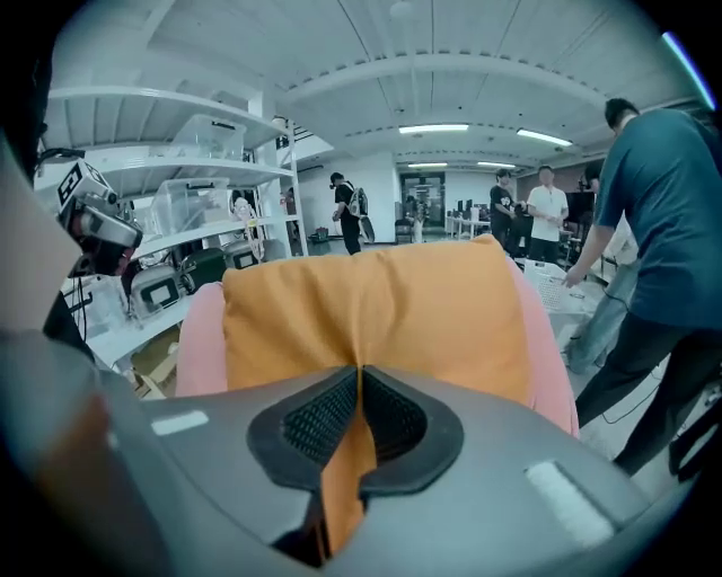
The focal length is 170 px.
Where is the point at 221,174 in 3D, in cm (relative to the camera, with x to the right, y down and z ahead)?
(-101.8, -78.8, 90.4)

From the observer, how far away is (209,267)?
0.940 metres

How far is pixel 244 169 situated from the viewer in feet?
3.131

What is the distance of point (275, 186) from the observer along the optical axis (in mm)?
1665

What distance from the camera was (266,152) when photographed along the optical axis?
1511mm

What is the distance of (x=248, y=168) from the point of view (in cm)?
96.3

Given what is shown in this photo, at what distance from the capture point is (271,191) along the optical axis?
164.9 cm

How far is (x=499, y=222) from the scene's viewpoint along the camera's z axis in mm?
2177

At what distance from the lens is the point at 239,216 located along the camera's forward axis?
1.005 m

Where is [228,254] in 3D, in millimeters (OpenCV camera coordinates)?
(-1067, -227, 1154)

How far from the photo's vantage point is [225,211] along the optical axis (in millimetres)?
891
